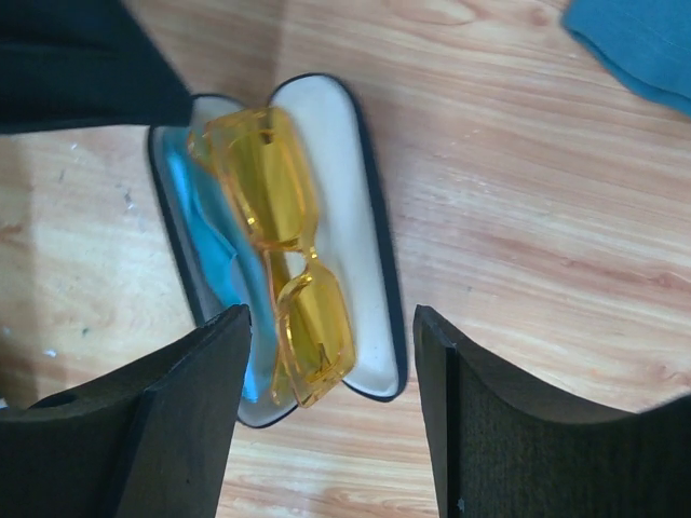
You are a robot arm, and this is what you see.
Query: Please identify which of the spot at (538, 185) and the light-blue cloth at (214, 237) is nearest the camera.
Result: The light-blue cloth at (214, 237).
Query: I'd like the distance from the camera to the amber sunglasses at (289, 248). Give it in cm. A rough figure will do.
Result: 22 cm.
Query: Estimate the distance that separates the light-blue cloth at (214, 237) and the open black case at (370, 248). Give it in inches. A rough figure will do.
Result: 3 in.
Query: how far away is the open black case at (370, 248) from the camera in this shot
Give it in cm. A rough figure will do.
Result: 22 cm.
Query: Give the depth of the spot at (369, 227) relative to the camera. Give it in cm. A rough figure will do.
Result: 22 cm.
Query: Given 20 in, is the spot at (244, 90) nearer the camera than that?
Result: Yes.
